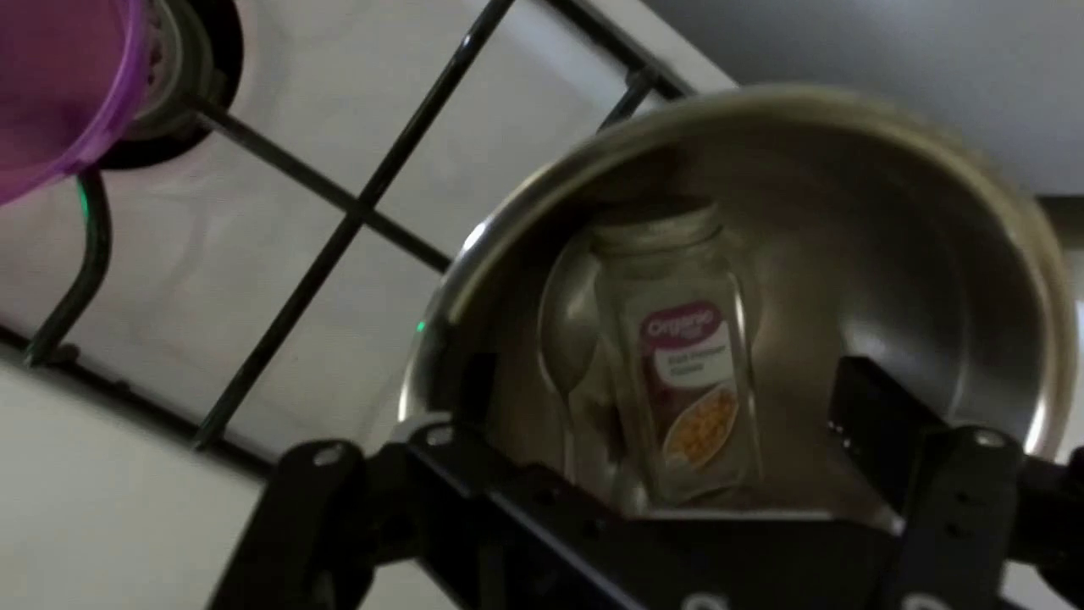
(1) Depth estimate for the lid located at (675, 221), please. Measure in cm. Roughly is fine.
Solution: 17 centimetres
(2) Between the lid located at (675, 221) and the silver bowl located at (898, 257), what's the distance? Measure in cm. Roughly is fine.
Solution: 7 centimetres
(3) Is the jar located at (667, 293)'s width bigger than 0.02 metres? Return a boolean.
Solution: True
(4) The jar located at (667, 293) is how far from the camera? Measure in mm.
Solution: 173 millimetres
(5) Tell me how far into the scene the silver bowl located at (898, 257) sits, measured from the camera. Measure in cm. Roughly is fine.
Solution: 18 centimetres
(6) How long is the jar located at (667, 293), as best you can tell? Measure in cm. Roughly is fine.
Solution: 9 centimetres
